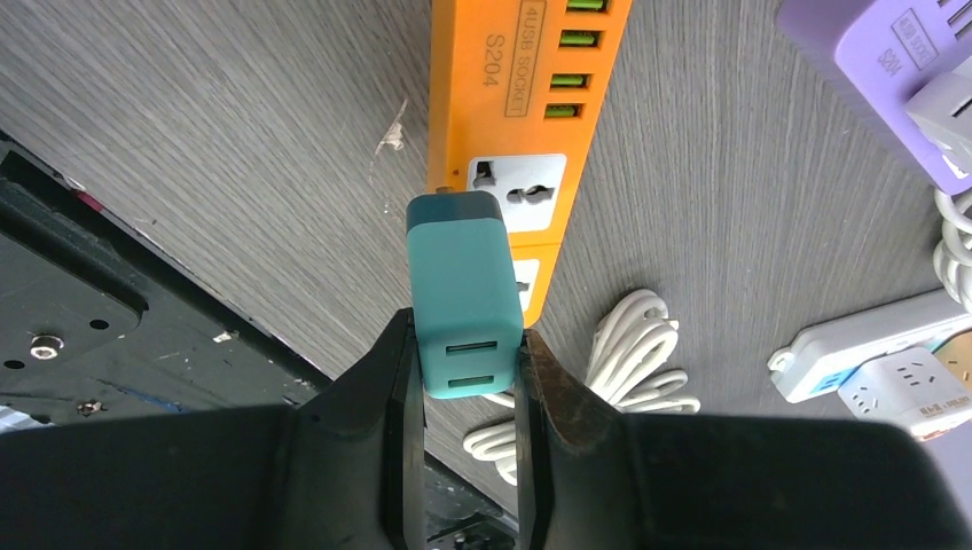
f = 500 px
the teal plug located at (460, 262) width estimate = 25 mm
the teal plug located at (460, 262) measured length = 53 mm
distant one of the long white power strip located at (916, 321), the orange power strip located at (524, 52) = the long white power strip
